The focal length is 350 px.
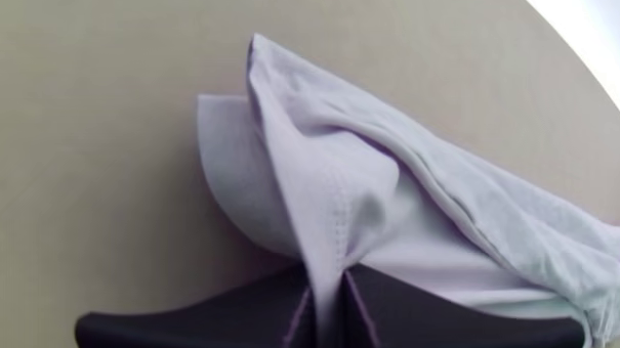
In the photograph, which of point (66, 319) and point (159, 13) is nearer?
point (66, 319)

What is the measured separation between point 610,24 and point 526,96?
1.057ft

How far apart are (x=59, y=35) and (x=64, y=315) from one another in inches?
4.98

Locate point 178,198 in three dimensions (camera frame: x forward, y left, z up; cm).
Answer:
(14.5, 5.7, -1.0)

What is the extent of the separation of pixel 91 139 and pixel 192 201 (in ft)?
0.174

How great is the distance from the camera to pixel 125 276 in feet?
0.430

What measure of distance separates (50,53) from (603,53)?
702mm

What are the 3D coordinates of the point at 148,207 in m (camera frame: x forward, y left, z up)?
(0.139, 0.069, -0.014)

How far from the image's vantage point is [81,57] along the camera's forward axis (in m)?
0.131

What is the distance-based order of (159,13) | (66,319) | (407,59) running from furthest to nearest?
(407,59) > (159,13) > (66,319)

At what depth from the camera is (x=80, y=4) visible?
13.1 cm

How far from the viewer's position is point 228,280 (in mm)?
150

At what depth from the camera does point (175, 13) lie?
0.152 metres

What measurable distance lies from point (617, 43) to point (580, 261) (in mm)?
416

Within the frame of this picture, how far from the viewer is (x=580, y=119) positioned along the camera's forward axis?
0.327m

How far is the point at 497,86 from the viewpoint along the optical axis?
9.81 inches

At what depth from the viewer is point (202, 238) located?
0.483ft

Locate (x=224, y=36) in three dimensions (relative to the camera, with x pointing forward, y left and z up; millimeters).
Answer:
(161, 42, 68)

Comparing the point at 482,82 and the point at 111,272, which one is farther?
the point at 482,82

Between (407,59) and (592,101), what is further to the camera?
(592,101)

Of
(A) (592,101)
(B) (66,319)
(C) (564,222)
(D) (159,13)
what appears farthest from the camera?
(A) (592,101)

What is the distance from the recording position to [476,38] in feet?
0.806

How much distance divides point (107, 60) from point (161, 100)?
0.111ft
